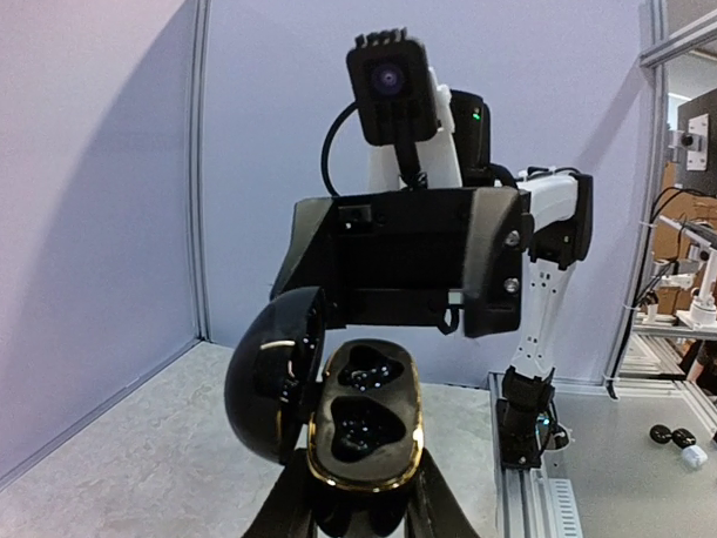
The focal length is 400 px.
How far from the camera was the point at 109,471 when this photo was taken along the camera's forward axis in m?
0.49

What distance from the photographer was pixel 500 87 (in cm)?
69.8

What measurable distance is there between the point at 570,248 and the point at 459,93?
1.137 feet

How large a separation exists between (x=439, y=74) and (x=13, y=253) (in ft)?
2.72

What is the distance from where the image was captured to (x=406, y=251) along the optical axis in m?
0.20

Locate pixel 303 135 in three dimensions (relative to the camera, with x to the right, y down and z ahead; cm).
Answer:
(-11.9, -28.7, 82.6)

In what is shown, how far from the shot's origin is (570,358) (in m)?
0.80

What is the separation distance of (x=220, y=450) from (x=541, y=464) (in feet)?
1.75

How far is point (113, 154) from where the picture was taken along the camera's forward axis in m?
0.65

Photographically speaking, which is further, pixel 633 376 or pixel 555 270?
pixel 633 376

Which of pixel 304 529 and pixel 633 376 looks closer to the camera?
pixel 304 529

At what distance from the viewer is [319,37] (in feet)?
2.49

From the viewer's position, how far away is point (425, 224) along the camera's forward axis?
0.19 m

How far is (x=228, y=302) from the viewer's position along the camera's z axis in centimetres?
98.7

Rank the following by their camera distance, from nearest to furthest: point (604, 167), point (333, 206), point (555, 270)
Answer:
point (333, 206) → point (555, 270) → point (604, 167)

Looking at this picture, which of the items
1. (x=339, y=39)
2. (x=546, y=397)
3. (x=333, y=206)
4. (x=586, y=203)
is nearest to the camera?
(x=333, y=206)

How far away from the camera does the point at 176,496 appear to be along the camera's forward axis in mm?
476

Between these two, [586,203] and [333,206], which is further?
[586,203]

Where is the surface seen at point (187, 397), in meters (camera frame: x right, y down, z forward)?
(-0.341, 0.257, 0.721)

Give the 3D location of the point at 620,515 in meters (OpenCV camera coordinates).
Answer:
(0.393, 0.373, 0.434)

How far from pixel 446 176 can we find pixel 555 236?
37.3cm

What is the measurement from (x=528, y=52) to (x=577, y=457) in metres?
0.77

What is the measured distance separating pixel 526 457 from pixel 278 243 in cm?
67.9
